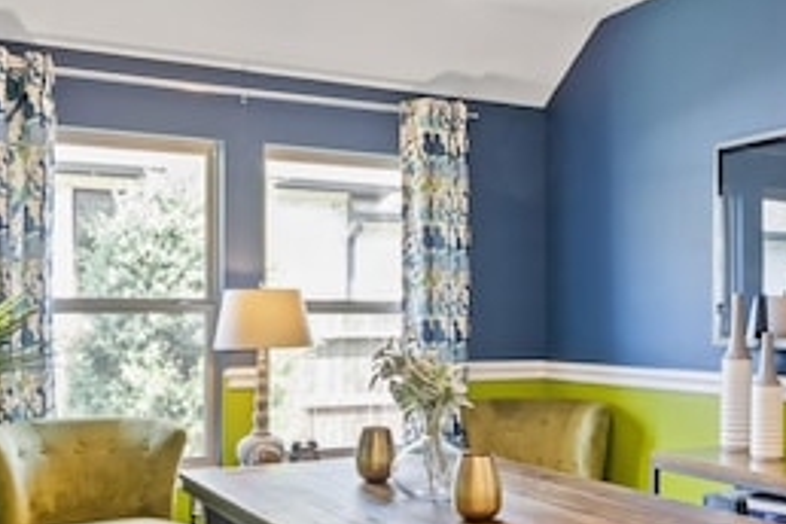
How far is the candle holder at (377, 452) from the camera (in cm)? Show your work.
Edge pixels: (375, 424), (375, 486)
True size ≈ 17.6 cm
Size in pixels = 486 − 424 = 62 px
Focal length ≈ 990 px
Distance = focal length × true size / size in pixels = 990 × 17.6 / 62 = 281.0 cm
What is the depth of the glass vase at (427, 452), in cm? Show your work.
Edge pixels: (446, 411), (446, 503)
True size ≈ 25.0 cm
Size in pixels = 503 − 411 = 92 px
Distance = focal length × true size / size in pixels = 990 × 25.0 / 92 = 269.0 cm
